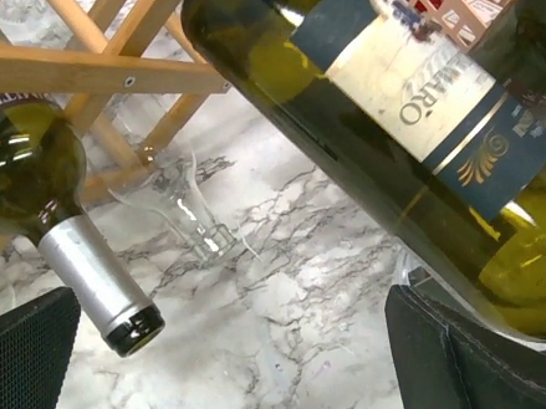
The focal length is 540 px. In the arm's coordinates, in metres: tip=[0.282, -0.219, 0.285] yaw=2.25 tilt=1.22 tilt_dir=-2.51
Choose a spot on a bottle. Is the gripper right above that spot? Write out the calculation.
Bottle: pixel (360, 80)
Going straight down, the gripper lands at: (194, 377)
Offset right in the image ~ 0.050 m
Offset up in the image ~ 0.088 m
Image right, in the arm's axes = (cos(yaw), sin(yaw)) = (cos(2.25), sin(2.25)) = (-0.628, 0.778)
Image up, in the arm's axes = (-sin(yaw), cos(yaw)) = (-0.778, -0.628)
Move = offset right * image right + offset up * image up = 0.050 * (-0.628, 0.778) + 0.088 * (-0.778, -0.628) = (-0.100, -0.016) m
Goal = tip + move = (0.282, -0.219) + (-0.100, -0.016) = (0.182, -0.235) m
Distance to move = sqrt((-0.100)**2 + (-0.016)**2) = 0.101 m
Lined up (within 0.02 m)? 0.101 >= 0.02, so no
